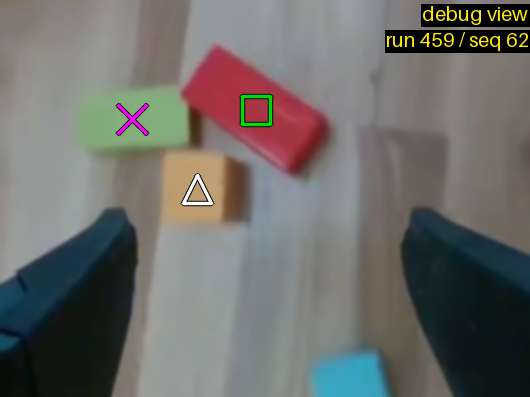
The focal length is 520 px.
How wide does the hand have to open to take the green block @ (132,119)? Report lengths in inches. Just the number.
1.2
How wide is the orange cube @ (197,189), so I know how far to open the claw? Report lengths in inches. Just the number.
1.7
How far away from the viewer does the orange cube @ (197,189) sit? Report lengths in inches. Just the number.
9.4
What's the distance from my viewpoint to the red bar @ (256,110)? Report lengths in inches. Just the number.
8.9
